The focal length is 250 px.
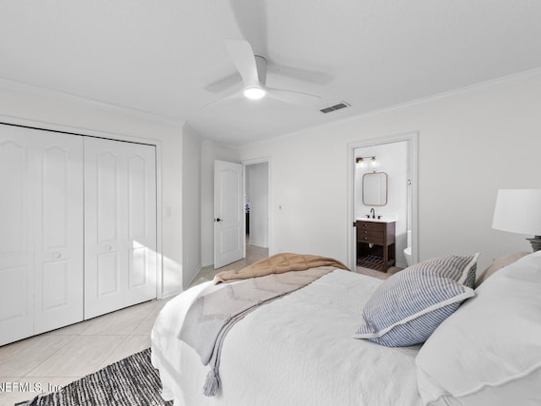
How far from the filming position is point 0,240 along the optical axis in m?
2.12

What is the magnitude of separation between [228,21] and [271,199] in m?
3.01

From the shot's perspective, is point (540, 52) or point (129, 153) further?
point (129, 153)

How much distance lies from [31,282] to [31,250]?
310mm

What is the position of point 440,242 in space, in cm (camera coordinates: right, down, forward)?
(180, 42, 269)

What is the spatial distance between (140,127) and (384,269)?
14.0ft

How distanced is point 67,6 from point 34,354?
2.68 metres

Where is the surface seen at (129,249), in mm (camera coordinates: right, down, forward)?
(-1710, 564, 2928)

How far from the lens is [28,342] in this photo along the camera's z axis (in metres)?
2.22

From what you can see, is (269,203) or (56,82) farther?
(269,203)

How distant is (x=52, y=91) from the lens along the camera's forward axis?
91.6 inches

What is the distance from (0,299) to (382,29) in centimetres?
375

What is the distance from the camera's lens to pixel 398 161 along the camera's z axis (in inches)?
185

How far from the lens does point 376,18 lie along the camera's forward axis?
1498 mm

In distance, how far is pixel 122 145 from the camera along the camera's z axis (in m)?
2.84

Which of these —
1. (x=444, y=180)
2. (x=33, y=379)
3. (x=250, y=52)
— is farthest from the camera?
(x=444, y=180)

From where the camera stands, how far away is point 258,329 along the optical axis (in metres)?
1.19

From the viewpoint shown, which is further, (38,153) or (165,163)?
(165,163)

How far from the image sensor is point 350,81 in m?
2.29

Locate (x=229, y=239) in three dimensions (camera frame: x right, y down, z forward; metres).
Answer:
(-0.80, 0.70, 4.76)

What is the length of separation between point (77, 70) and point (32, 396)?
2.44m

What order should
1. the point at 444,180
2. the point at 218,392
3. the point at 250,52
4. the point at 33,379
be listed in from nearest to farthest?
the point at 218,392, the point at 250,52, the point at 33,379, the point at 444,180

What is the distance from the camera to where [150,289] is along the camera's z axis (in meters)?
3.11
